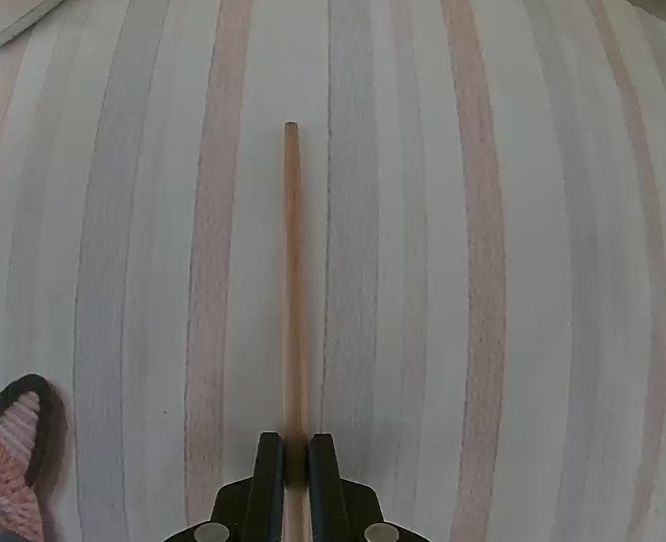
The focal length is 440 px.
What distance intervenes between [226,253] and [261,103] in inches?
2.03

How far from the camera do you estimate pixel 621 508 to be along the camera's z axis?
123mm

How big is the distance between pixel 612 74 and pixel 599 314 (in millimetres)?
106

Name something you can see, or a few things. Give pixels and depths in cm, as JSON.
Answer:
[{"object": "wooden chopstick", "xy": [293, 277], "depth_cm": 12.4}]

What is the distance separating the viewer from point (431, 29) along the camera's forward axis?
0.143 meters

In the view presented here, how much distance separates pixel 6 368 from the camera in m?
0.112

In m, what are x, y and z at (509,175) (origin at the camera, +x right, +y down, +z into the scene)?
(0.058, -0.033, 0.135)

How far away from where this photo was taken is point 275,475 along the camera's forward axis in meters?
0.089

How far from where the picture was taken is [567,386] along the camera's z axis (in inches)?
4.99

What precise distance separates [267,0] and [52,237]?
11.6 cm

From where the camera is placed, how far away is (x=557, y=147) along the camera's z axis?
13.9 cm

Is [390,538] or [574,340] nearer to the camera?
[390,538]

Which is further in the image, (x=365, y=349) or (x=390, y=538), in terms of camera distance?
(x=365, y=349)

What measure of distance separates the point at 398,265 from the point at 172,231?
6.8 centimetres

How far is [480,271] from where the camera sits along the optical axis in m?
0.130

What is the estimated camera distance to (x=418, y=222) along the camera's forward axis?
0.131 metres

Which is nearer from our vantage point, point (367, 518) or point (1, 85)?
point (367, 518)

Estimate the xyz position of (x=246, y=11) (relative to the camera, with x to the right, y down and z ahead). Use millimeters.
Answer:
(-30, -98, 143)
